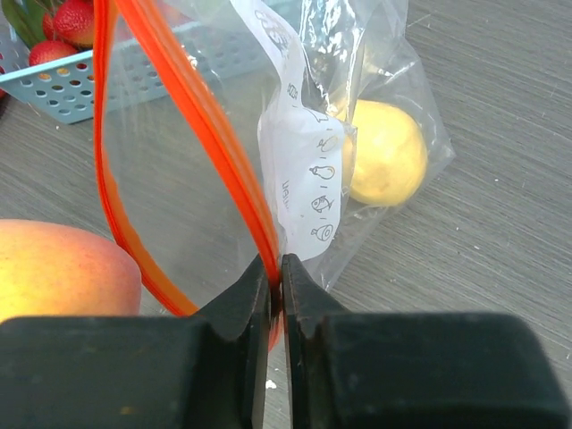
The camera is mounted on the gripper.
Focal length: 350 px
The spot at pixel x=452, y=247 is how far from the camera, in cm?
around 29.3 centimeters
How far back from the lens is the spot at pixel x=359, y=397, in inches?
around 1.2 inches
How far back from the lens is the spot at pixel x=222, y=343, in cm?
around 4.4 centimeters
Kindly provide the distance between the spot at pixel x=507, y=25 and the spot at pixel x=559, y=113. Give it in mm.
around 102 millimeters
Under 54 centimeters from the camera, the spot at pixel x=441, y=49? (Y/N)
Y
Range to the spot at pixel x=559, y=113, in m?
around 0.316 meters
